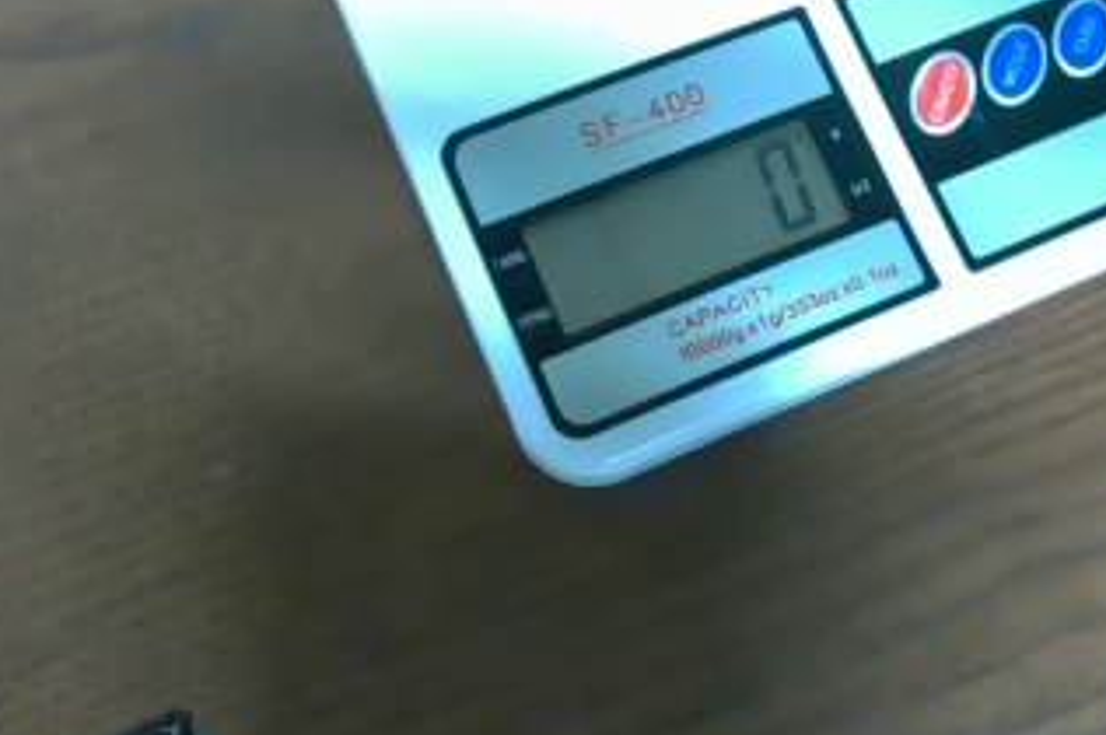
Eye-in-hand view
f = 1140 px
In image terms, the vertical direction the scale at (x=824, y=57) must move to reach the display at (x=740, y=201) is down.
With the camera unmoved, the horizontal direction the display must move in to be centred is left.
